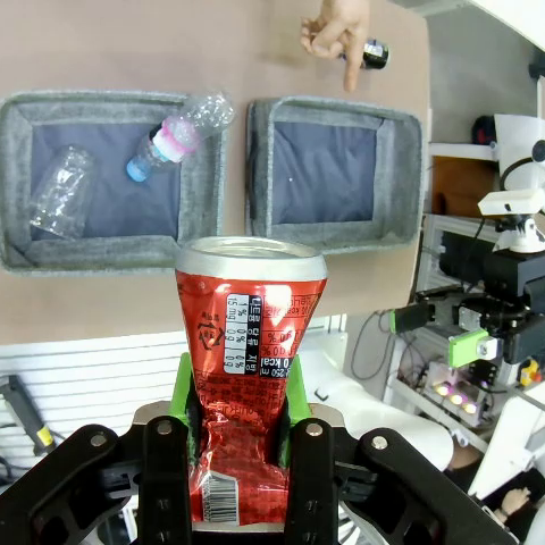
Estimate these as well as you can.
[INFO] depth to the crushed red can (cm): 10.7
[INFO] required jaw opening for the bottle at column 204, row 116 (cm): 4.9
